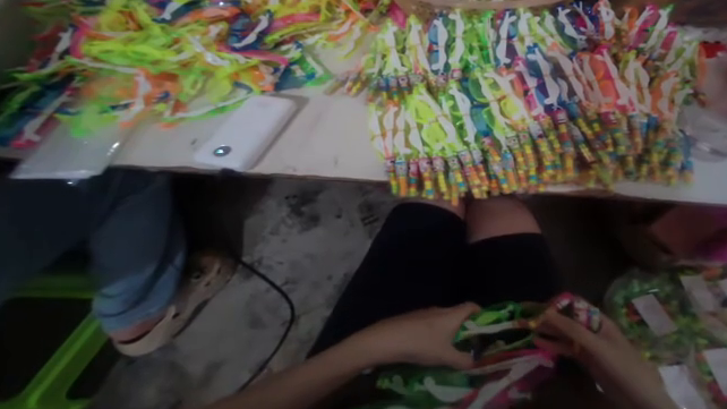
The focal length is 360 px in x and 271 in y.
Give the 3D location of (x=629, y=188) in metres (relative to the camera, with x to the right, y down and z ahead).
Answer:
(0.329, -0.019, 0.392)

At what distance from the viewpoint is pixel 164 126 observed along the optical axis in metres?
0.58

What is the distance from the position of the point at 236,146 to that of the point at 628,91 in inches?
20.08

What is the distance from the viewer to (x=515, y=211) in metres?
0.51

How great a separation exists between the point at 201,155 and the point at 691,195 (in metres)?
0.63

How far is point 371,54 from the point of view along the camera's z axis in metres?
0.54

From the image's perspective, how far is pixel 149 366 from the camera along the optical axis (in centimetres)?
104.2

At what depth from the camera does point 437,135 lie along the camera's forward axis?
1.383ft

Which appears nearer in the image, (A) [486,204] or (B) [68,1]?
(A) [486,204]

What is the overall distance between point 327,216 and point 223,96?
56.5 cm

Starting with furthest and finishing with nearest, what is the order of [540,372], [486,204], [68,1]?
[68,1], [486,204], [540,372]

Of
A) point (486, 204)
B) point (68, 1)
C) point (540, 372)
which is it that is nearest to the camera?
point (540, 372)

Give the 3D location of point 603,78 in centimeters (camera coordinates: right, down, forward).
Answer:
(29.4, -20.0, 35.7)

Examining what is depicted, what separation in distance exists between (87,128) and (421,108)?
0.46 m

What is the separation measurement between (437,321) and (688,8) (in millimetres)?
712

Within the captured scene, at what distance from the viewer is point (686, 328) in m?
0.65

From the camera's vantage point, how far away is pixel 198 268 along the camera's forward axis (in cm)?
100.7

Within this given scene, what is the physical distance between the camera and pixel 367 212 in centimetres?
110.4

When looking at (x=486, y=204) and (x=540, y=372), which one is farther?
(x=486, y=204)

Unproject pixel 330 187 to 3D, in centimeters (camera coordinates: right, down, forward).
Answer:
(-8.7, -7.7, 111.6)

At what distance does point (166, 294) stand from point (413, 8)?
897 millimetres

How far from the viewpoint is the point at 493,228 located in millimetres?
507
